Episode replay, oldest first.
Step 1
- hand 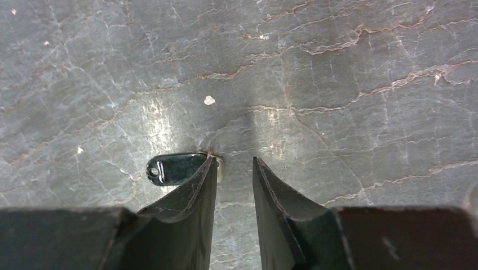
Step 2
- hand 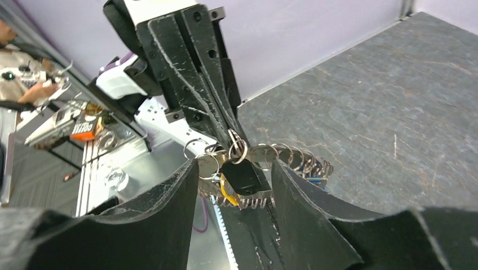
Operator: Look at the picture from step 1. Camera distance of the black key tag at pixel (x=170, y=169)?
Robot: It's about 17.0 cm away.
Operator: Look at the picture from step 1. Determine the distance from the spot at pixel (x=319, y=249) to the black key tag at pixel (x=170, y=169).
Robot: Roughly 14.3 cm in a straight line.
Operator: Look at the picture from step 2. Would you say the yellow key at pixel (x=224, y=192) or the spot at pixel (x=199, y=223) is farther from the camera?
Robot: That would be the spot at pixel (x=199, y=223).
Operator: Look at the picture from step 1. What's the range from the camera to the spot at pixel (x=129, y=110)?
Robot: 16.6 cm from the camera.
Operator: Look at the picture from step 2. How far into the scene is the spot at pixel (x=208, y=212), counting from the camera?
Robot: It's roughly 64.0 cm from the lens.
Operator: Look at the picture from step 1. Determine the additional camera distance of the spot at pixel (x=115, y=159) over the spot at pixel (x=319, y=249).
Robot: Roughly 13.0 cm.
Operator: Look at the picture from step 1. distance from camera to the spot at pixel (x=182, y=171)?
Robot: That's 17.0 cm.
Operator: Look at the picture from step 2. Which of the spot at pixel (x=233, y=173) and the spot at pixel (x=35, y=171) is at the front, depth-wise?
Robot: It's the spot at pixel (x=233, y=173).
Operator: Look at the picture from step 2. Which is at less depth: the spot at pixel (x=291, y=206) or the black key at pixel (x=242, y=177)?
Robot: The spot at pixel (x=291, y=206) is closer to the camera.
